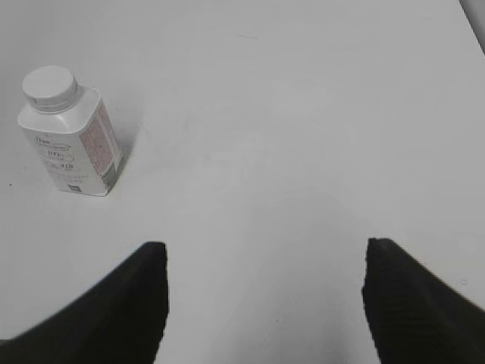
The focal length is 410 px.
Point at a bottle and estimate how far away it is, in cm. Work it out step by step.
Location: (63, 120)
Opposite edges: (35, 69), (109, 191)
Size in the image = sqrt((109 - 35)**2 + (191 - 69)**2) = 143 px
Physical size ~ 12.7 cm
Distance = focal length * physical size / size in the image = 410 * 12.7 / 143 = 36.4 cm
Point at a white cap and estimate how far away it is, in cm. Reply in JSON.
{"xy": [49, 87], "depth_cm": 33.4}
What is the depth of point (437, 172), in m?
0.45
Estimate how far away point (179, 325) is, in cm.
34.6
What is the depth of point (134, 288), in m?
0.09
